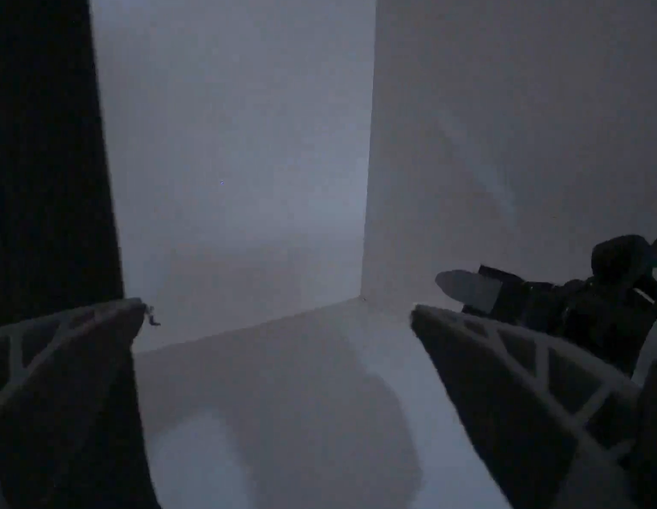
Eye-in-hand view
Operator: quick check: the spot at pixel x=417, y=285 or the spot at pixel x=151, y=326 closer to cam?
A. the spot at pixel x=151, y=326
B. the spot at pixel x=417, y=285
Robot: A
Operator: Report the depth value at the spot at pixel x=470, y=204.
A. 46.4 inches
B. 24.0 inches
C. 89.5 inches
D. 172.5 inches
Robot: B
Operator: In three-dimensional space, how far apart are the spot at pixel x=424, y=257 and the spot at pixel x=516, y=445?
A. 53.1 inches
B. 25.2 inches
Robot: B
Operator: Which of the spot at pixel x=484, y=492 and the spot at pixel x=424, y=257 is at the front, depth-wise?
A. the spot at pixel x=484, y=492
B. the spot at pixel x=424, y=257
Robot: A
